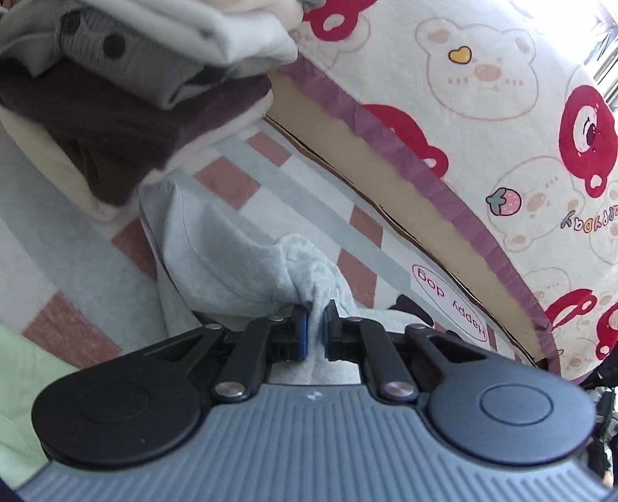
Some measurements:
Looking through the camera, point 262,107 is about 0.420 meters away.
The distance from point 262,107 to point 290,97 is 0.070 meters.
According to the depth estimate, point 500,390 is 0.055 meters from the camera.
